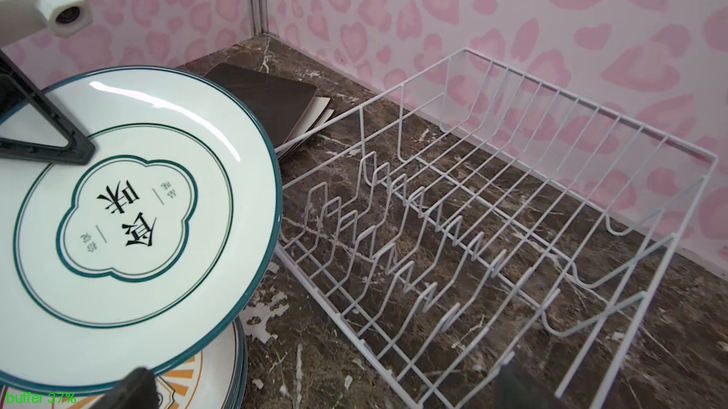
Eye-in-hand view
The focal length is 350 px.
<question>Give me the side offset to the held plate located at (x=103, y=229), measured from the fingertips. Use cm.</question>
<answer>Left 13.8 cm.</answer>
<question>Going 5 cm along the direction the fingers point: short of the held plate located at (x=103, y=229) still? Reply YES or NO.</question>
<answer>YES.</answer>
